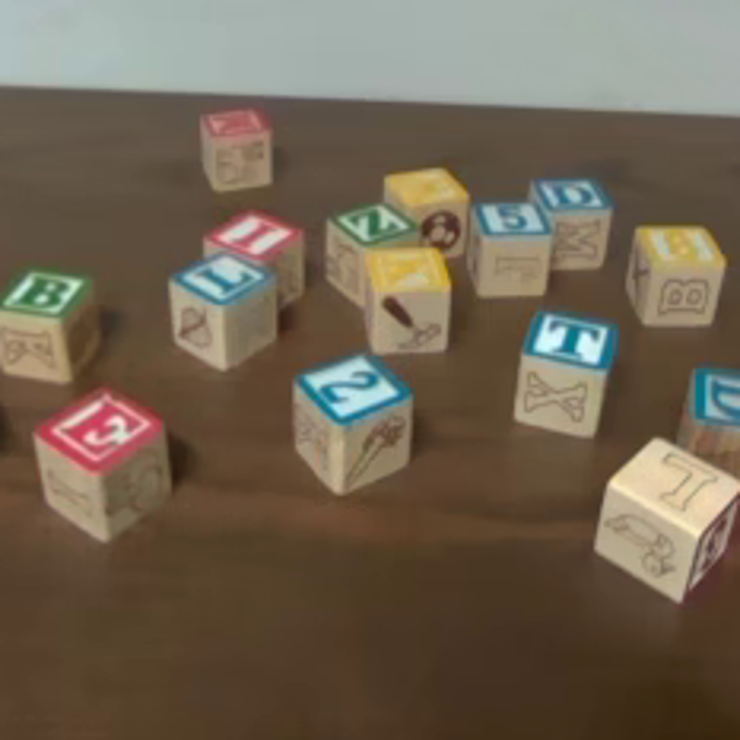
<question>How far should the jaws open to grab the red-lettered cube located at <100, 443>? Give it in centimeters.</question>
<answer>4.4 centimeters</answer>
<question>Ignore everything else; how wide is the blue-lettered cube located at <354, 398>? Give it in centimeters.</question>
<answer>4.1 centimeters</answer>
